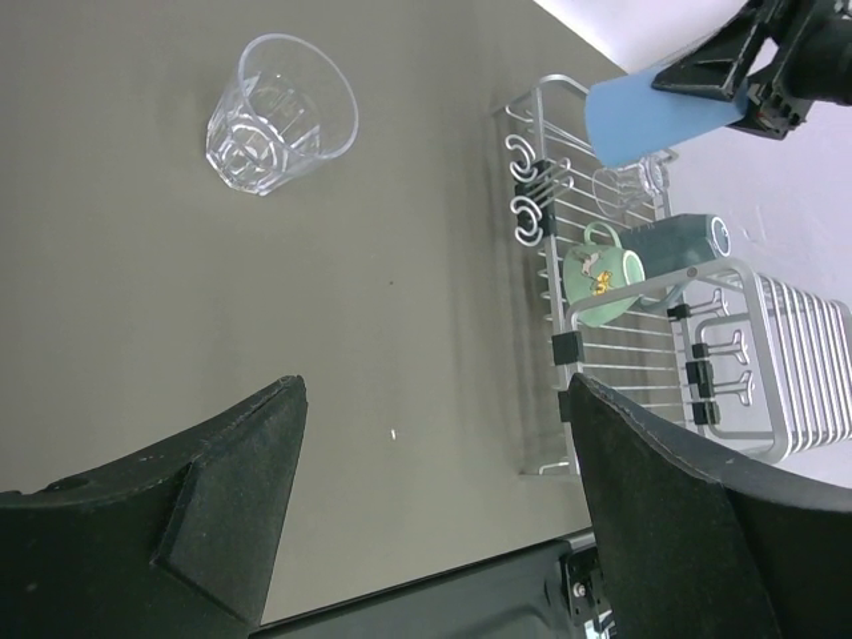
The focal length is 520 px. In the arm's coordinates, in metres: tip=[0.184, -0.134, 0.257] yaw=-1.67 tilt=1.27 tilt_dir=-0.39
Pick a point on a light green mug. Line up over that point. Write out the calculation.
Light green mug: at (595, 269)
Going straight down, the gripper lands at: (181, 432)
Error right in the image: about 0.366 m
Error up in the image: about 0.182 m
Image right, in the arm's axes = (cos(yaw), sin(yaw)) = (cos(-1.67), sin(-1.67)) = (-0.099, -0.995)
Image up, in the arm's axes = (-sin(yaw), cos(yaw)) = (0.995, -0.099)
Move = error right * image right + error up * image up = 0.366 * (-0.099, -0.995) + 0.182 * (0.995, -0.099) = (0.145, -0.382) m
Target = tip + move = (0.184, -0.134) + (0.145, -0.382) = (0.329, -0.516) m
Distance to move = sqrt(0.145^2 + (-0.382)^2) = 0.409 m
Already lined up (within 0.02 m)? 0.409 >= 0.02, so no
